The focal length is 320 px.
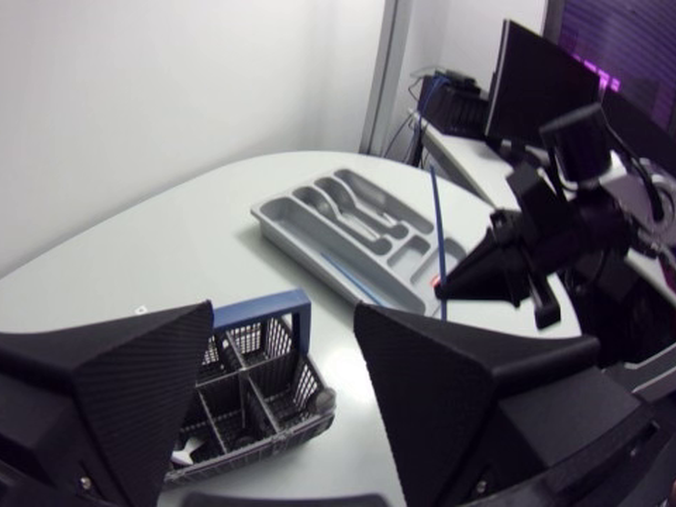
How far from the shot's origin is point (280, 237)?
53.1 centimetres

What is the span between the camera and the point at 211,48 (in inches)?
21.78

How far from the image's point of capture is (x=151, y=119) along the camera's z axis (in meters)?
0.533

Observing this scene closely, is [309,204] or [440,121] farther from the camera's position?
[440,121]

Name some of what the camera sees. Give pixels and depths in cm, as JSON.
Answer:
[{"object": "basket", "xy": [255, 400], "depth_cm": 28.1}]

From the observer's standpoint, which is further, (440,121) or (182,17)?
(440,121)

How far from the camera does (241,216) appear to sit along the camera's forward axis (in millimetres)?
627

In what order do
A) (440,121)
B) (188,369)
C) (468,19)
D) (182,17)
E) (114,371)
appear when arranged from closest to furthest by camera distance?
1. (114,371)
2. (188,369)
3. (182,17)
4. (440,121)
5. (468,19)

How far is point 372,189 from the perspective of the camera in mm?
708

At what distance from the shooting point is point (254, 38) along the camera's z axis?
62.5cm

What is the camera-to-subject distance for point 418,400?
2.69 inches

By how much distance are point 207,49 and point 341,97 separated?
0.603 m

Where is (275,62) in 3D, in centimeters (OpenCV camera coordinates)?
(-15.0, -50.5, 72.6)

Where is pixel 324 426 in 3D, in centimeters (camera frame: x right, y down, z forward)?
(-0.7, 17.5, 29.1)

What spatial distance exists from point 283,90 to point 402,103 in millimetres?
834

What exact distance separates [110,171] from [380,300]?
0.584 metres

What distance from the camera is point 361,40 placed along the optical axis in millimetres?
966

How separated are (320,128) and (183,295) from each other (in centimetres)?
80.0
